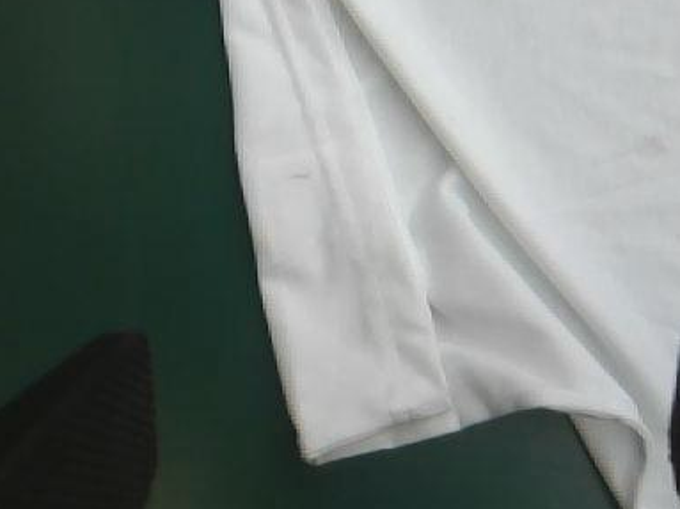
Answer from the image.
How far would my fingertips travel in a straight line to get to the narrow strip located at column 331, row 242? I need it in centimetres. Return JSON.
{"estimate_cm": 24.6}
